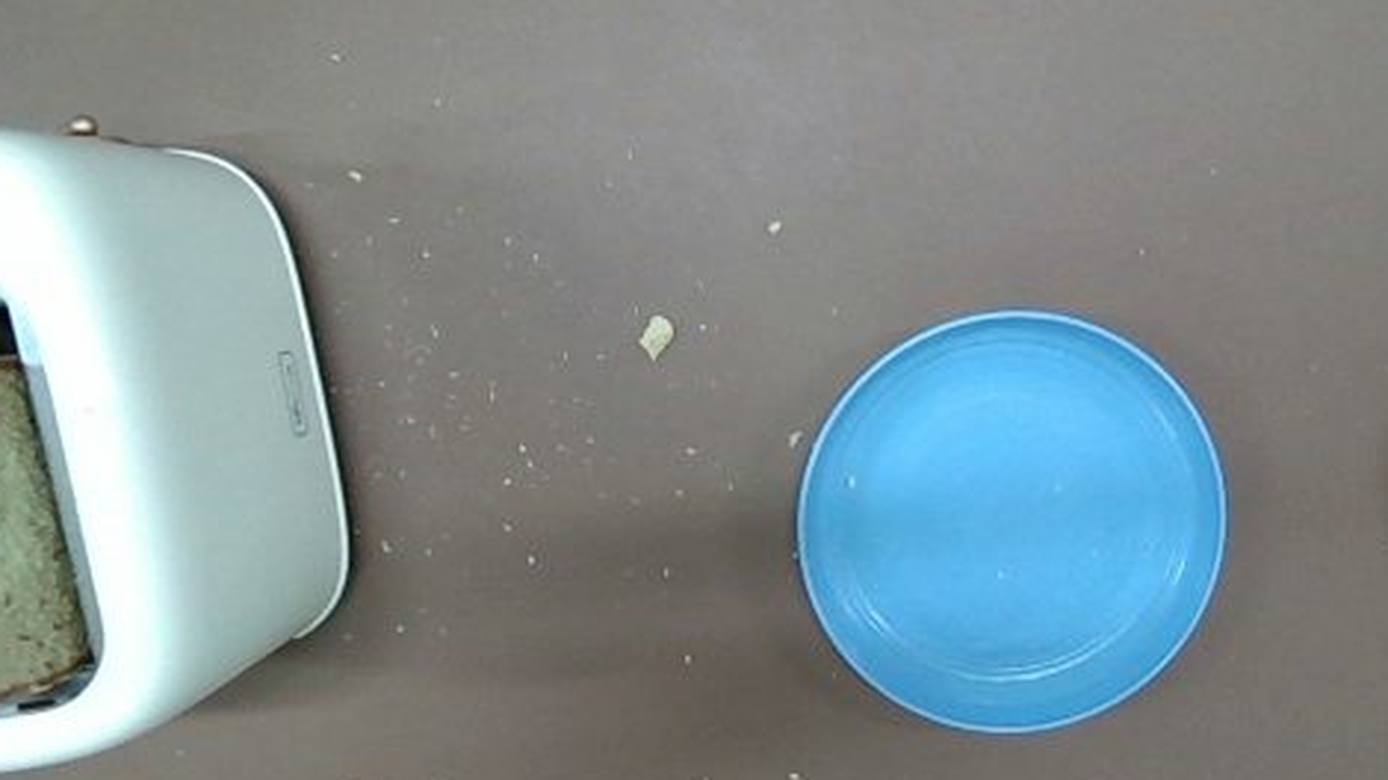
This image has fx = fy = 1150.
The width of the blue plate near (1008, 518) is 20 centimeters.
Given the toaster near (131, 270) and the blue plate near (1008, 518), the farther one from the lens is the blue plate.
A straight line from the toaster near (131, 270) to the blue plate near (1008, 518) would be 38 centimeters long.
